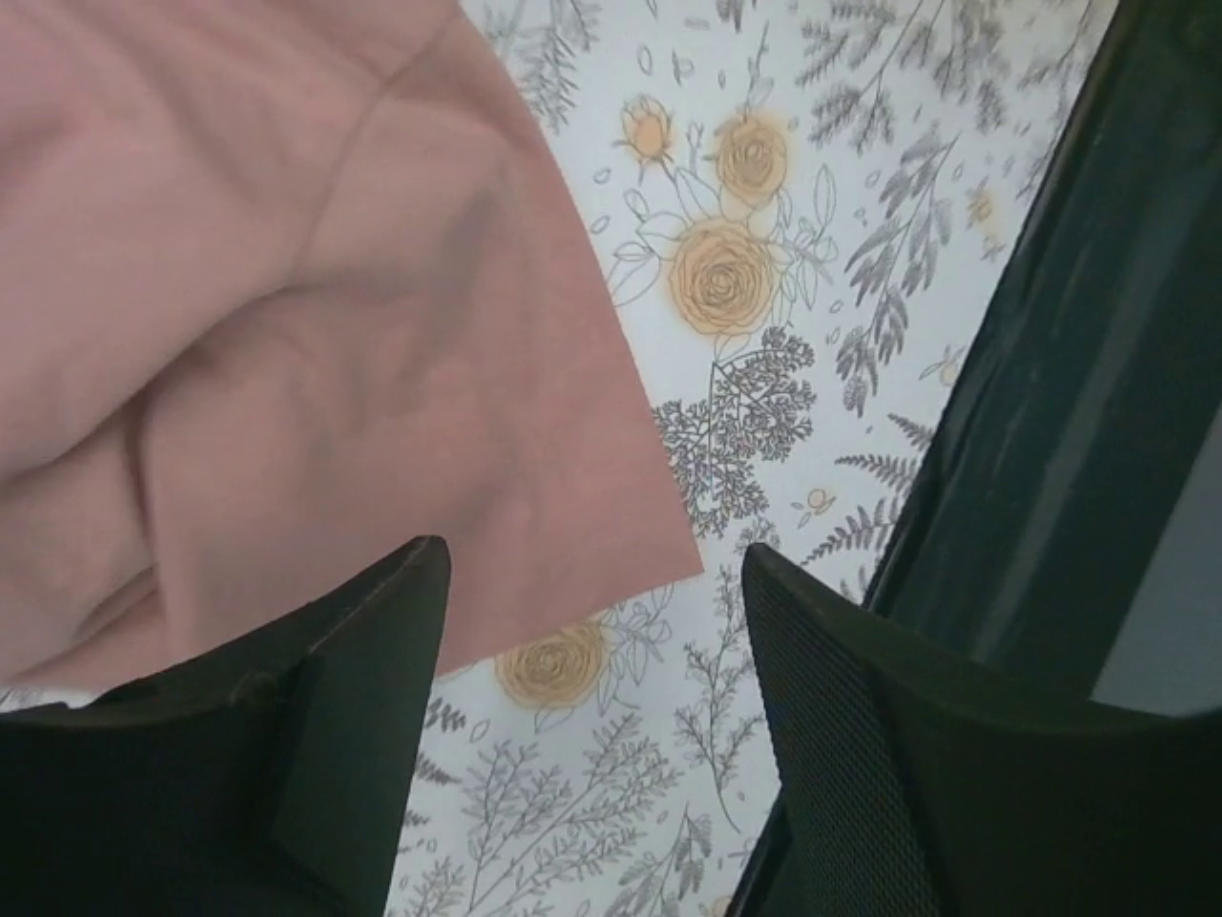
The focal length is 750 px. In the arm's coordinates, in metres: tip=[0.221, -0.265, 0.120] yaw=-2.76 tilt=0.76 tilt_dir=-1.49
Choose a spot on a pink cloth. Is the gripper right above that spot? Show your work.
Pink cloth: pixel (312, 335)
Where the gripper would land: (504, 469)
Error right in the image ≈ -0.057 m
Error up in the image ≈ 0.044 m
Image right, in the arm's axes = (cos(yaw), sin(yaw)) = (cos(-2.76), sin(-2.76)) = (-0.928, -0.372)
Image up, in the arm's axes = (-sin(yaw), cos(yaw)) = (0.372, -0.928)
Move = error right × image right + error up × image up = -0.057 × (-0.928, -0.372) + 0.044 × (0.372, -0.928) = (0.069, -0.020) m
Goal = tip + move = (0.221, -0.265) + (0.069, -0.020) = (0.290, -0.285) m
Distance to move = √(0.069² + (-0.020)²) = 0.072 m
Lined up (within 0.02 m)? 0.072 ≥ 0.02, so no
